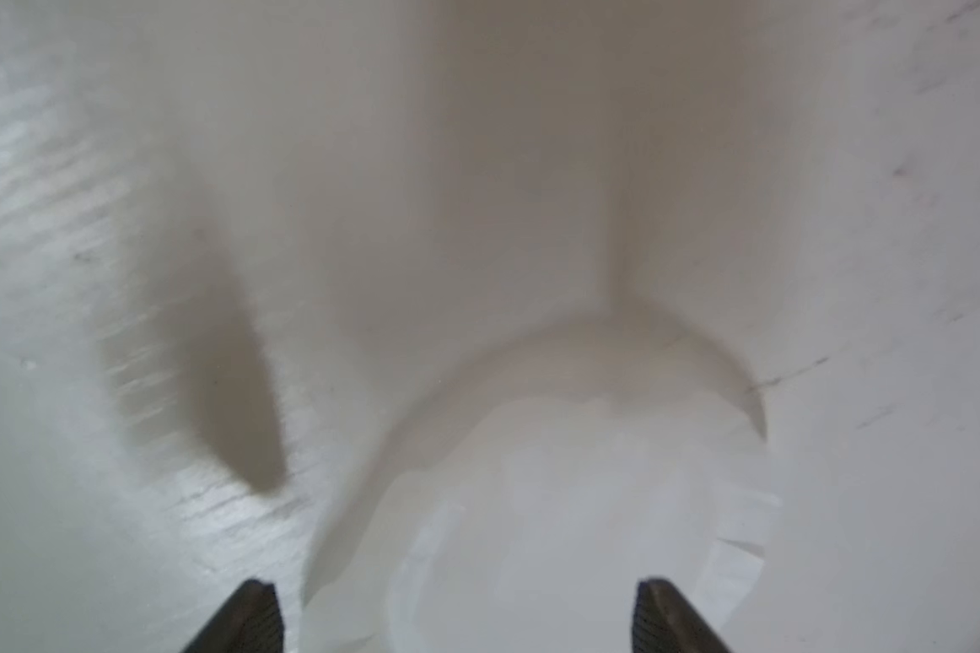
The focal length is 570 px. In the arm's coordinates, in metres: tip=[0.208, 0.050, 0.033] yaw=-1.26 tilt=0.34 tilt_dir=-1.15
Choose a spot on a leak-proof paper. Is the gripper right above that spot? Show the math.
Leak-proof paper: at (527, 573)
Going straight down, the gripper lands at: (417, 497)
Gap right in the picture ~ 0.027 m
Gap up in the picture ~ -0.031 m
Picture right, in the arm's axes = (cos(yaw), sin(yaw)) = (cos(-1.26), sin(-1.26)) = (0.306, -0.952)
Picture up, in the arm's axes = (-sin(yaw), cos(yaw)) = (0.952, 0.306)
Move = gap right * picture right + gap up * picture up = 0.027 * (0.306, -0.952) + (-0.031) * (0.952, 0.306) = (-0.021, -0.035) m
Target = tip + move = (0.208, 0.050) + (-0.021, -0.035) = (0.187, 0.015) m
Length of the move = sqrt((-0.021)**2 + (-0.035)**2) = 0.041 m
Lined up (within 0.02 m)? 0.041 >= 0.02, so no
